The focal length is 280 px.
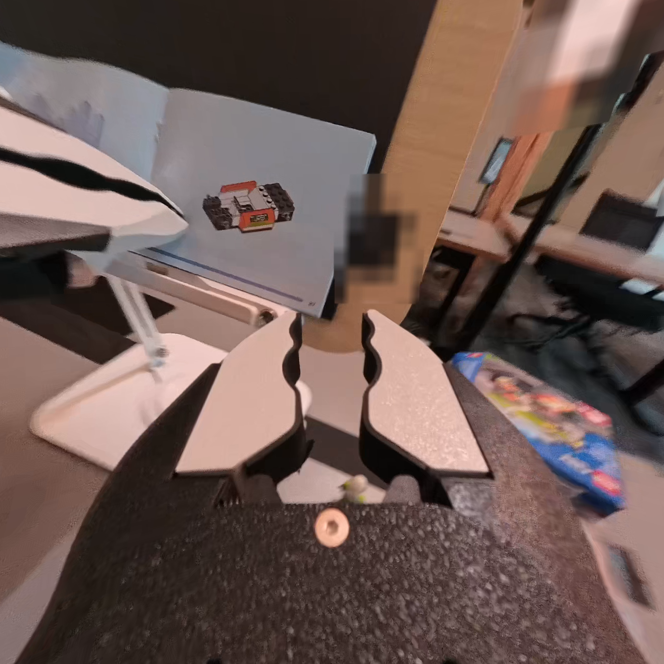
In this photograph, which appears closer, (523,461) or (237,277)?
(523,461)

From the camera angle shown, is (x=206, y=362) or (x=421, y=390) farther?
(x=206, y=362)

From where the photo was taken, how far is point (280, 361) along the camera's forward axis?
0.10 metres

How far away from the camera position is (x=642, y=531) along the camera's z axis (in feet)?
0.95

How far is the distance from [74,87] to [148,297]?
1.020ft

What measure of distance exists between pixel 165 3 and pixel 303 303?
186mm

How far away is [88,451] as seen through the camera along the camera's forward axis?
0.24 metres

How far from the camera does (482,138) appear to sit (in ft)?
14.14

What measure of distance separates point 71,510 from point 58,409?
0.10m

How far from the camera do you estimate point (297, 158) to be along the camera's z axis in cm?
15.8

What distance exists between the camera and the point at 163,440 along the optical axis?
6.9 centimetres

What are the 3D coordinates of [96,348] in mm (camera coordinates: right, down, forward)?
(-287, 20, 340)

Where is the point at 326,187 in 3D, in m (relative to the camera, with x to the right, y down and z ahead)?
(-0.003, -0.082, 0.158)

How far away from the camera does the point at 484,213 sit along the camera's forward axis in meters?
2.08

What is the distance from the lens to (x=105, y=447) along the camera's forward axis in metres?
0.25

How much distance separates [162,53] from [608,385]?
253.6 centimetres

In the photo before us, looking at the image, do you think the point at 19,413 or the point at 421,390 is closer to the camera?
the point at 421,390

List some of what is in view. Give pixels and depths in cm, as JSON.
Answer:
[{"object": "blue Lego box", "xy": [538, 424], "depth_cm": 31.6}, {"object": "booklet", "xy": [269, 150], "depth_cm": 16.0}, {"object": "green minifigure", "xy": [353, 490], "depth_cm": 23.1}, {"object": "stand", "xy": [108, 406], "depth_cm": 28.0}]
